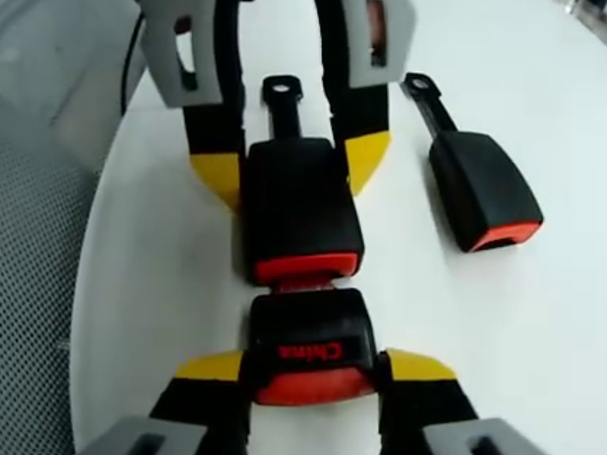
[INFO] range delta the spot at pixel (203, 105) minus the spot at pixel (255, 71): -116 mm
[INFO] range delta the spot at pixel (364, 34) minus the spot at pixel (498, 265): -62 mm
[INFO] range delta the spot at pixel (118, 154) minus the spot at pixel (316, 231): 57 mm
